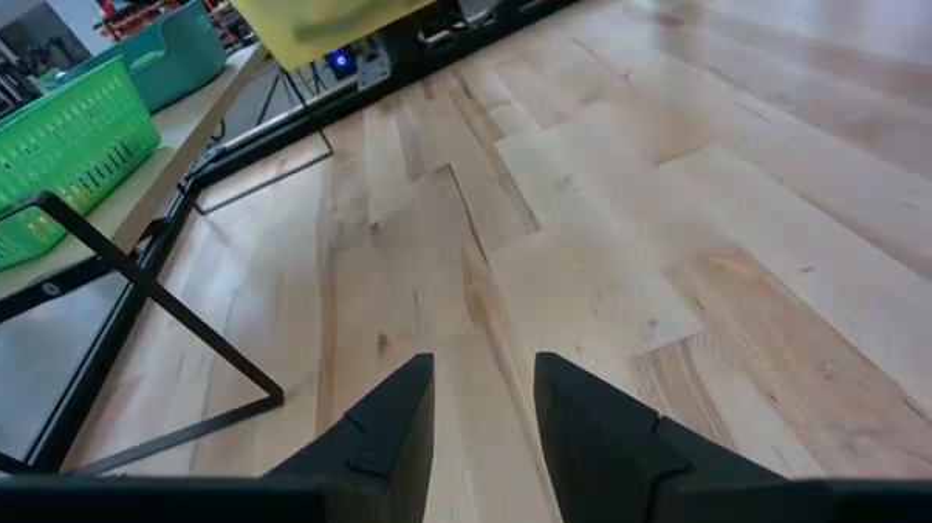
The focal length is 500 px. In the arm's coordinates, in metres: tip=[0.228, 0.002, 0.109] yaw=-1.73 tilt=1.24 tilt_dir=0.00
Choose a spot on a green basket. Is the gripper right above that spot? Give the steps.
Green basket: at (70, 146)
Spot straight below the gripper: below the picture
Error right in the picture ≈ -0.217 m
Error up in the picture ≈ 0.192 m
Picture right, in the arm's axes = (cos(yaw), sin(yaw)) = (cos(-1.73), sin(-1.73)) = (-0.159, -0.987)
Picture up, in the arm's axes = (-sin(yaw), cos(yaw)) = (0.987, -0.159)
Move = error right * picture right + error up * picture up = -0.217 * (-0.159, -0.987) + 0.192 * (0.987, -0.159) = (0.224, 0.184) m
Target = tip + move = (0.228, 0.002) + (0.224, 0.184) = (0.452, 0.186) m
Length of the move = sqrt(0.224^2 + 0.184^2) = 0.290 m
Lined up (within 0.02 m)? 0.290 >= 0.02, so no
